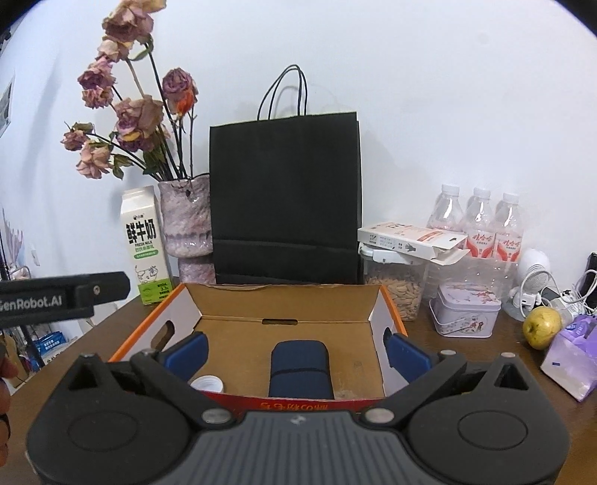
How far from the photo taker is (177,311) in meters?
0.40

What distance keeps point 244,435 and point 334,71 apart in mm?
531

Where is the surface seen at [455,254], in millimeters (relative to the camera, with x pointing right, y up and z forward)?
(220, 20, 348)

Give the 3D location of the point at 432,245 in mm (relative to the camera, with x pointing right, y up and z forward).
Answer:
(179, 32, 343)

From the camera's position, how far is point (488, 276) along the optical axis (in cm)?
40.9

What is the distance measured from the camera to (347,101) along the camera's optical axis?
42.1 centimetres

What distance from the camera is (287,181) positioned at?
15.70 inches

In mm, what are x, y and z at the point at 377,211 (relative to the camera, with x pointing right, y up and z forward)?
(142, 105, 485)

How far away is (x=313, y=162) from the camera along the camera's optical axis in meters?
0.37

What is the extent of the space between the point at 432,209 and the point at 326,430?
1.600 feet

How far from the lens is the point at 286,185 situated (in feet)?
1.32

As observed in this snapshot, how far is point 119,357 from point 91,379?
0.24 meters

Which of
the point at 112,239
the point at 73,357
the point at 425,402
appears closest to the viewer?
the point at 425,402

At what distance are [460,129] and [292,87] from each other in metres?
0.31

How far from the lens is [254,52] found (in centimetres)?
42.1

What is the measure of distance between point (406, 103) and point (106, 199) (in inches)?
31.96

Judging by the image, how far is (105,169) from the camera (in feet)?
1.31

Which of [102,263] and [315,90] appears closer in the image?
[315,90]

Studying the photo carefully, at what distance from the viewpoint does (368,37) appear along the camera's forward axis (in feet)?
1.17

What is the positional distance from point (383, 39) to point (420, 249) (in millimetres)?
386

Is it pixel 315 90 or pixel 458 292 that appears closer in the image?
pixel 458 292

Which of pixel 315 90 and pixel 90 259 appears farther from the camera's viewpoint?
pixel 90 259

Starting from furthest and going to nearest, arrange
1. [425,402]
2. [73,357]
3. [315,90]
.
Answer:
[315,90], [73,357], [425,402]
